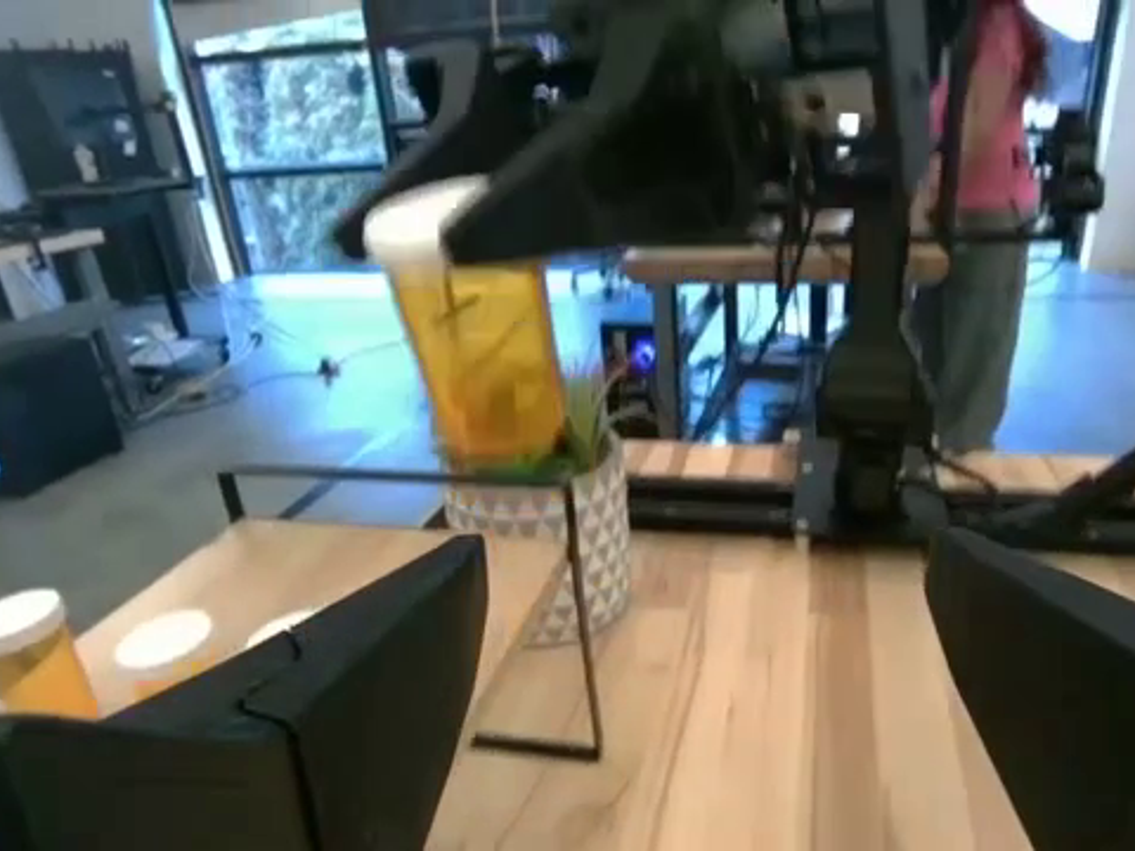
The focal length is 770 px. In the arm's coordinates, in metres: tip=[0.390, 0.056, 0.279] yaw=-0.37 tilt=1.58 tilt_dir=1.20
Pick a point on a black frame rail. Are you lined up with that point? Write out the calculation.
Black frame rail: pixel (582, 752)
Going straight down, the gripper lands: below the picture
Error right in the picture ≈ -0.054 m
Error up in the picture ≈ 0.262 m
Picture right, in the arm's axes = (cos(yaw), sin(yaw)) = (cos(-0.37), sin(-0.37)) = (0.932, -0.362)
Picture up, in the arm's axes = (-sin(yaw), cos(yaw)) = (0.362, 0.932)
Move = error right × picture right + error up × picture up = -0.054 × (0.932, -0.362) + 0.262 × (0.362, 0.932) = (0.045, 0.264) m
New position = tip + move = (0.390, 0.056) + (0.045, 0.264) = (0.435, 0.320) m
Distance to move = √(0.045² + 0.264²) = 0.268 m
Lined up (within 0.02 m)? 0.268 ≥ 0.02, so no
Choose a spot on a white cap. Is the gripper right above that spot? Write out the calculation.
White cap: pixel (20, 618)
Going straight down, the gripper lands: below the picture
Error right in the picture ≈ -0.213 m
Error up in the picture ≈ 0.114 m
Picture right, in the arm's axes = (cos(yaw), sin(yaw)) = (cos(-0.37), sin(-0.37)) = (0.932, -0.362)
Picture up, in the arm's axes = (-sin(yaw), cos(yaw)) = (0.362, 0.932)
Move = error right × picture right + error up × picture up = -0.213 × (0.932, -0.362) + 0.114 × (0.362, 0.932) = (-0.157, 0.183) m
New position = tip + move = (0.390, 0.056) + (-0.157, 0.183) = (0.233, 0.239) m
Distance to move = √((-0.157)² + 0.183²) = 0.241 m
Lined up (within 0.02 m)? 0.241 ≥ 0.02, so no
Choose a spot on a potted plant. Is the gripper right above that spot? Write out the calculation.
Potted plant: pixel (519, 511)
Going straight down, the gripper lands: below the picture
Error right in the picture ≈ -0.092 m
Error up in the picture ≈ 0.350 m
Picture right, in the arm's axes = (cos(yaw), sin(yaw)) = (cos(-0.37), sin(-0.37)) = (0.932, -0.362)
Picture up, in the arm's axes = (-sin(yaw), cos(yaw)) = (0.362, 0.932)
Move = error right × picture right + error up × picture up = -0.092 × (0.932, -0.362) + 0.350 × (0.362, 0.932) = (0.041, 0.360) m
New position = tip + move = (0.390, 0.056) + (0.041, 0.360) = (0.431, 0.416) m
Distance to move = √(0.041² + 0.360²) = 0.362 m
Lined up (within 0.02 m)? 0.362 ≥ 0.02, so no
